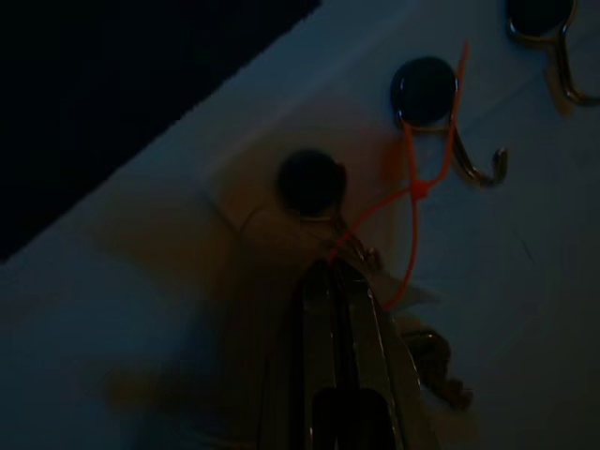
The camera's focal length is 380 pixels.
**Question:** Need depth of the spot at (x=165, y=209) from the camera. (Unit: meters)
**Answer:** 0.108

**Question:** how far is the spot at (x=356, y=242) from the spot at (x=397, y=136) in real life
(Unit: meters)
**Answer:** 0.034

**Question:** distance camera the spot at (x=196, y=127)
(Unit: meters)
**Answer:** 0.104

**Question:** How far is the spot at (x=165, y=209) from the spot at (x=322, y=16), in meters?
**Answer:** 0.069

**Question:** How far off is the spot at (x=397, y=136) from whoever took this picture, in meters?
**Answer:** 0.111

**Question:** How far away does the spot at (x=356, y=242) sit from the point where this was shot, in meters?
**Answer:** 0.118

**Question:** What is the depth value of the spot at (x=97, y=287), in meters?
**Answer:** 0.110

